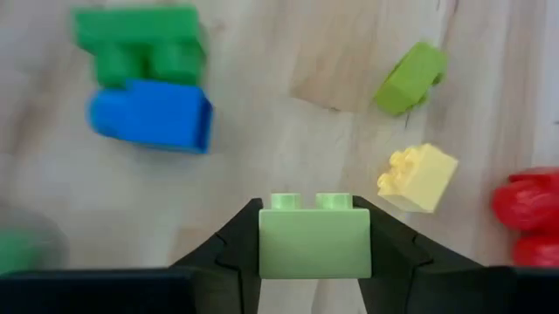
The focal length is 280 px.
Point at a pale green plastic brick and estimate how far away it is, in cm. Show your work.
Location: (315, 240)
Edge pixels: (259, 236), (369, 236)
Size in the image = 369 - 259 = 110 px
Physical size ≈ 3.1 cm
Depth = focal length * physical size / size in the image = 280 * 3.1 / 110 = 7.9 cm
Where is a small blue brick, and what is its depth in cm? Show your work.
Location: (155, 114)
Edge pixels: (147, 144), (155, 82)
Size in the image = sqrt((155 - 147)^2 + (144 - 82)^2) = 63 px
Physical size ≈ 3.2 cm
Depth = focal length * physical size / size in the image = 280 * 3.2 / 63 = 14.2 cm
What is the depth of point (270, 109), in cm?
17.7
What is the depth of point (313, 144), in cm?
17.6
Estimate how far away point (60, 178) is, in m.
0.164
